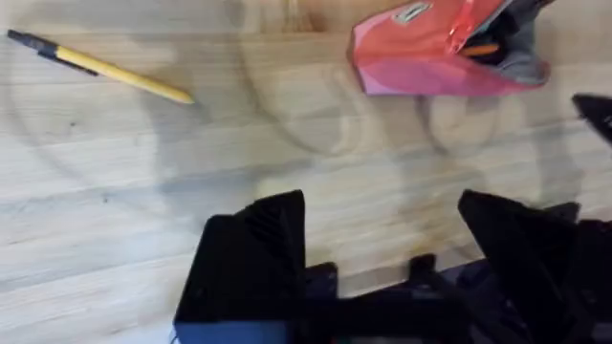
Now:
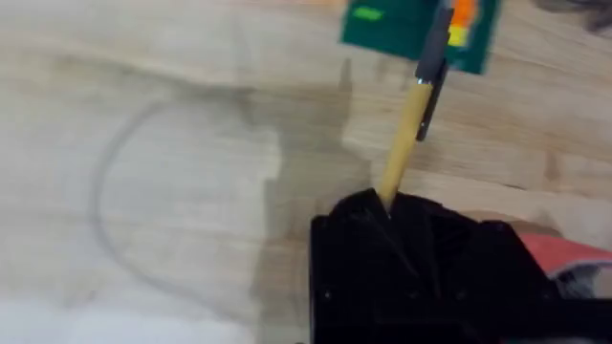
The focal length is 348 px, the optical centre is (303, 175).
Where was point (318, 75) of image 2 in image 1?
out of view
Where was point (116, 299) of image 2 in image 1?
[102, 128]
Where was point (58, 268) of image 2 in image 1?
[25, 106]
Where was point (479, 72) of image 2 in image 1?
out of view
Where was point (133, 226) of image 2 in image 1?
[92, 44]
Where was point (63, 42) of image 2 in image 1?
out of view
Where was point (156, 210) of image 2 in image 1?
[112, 21]
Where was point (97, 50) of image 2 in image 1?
out of view
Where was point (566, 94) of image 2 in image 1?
out of view
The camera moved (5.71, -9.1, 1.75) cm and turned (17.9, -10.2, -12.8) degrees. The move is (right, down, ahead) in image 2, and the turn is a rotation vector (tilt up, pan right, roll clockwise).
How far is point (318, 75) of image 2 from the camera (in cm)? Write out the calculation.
In image 1: out of view, so can't triangulate
Estimated depth ~ 34.6 cm
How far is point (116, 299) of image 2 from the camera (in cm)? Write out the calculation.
In image 1: (102, 128)
Lens distortion: small
Corrected for the turn = (102, 128) rotated by (-17.9, 10.2, 12.8) degrees = (181, 203)
Parallax in y = 203 - 299 = -96 px
Pixels from centre = 203 - 175 = 28 px
Depth = (focal length * move down - pixels from centre * move ahead) / parallax = (348 * (-9.1) - 28 * 1.75) / (-96) = (-3166.8 - 49) / (-96) = -3215.8 / (-96) = 33.5 cm
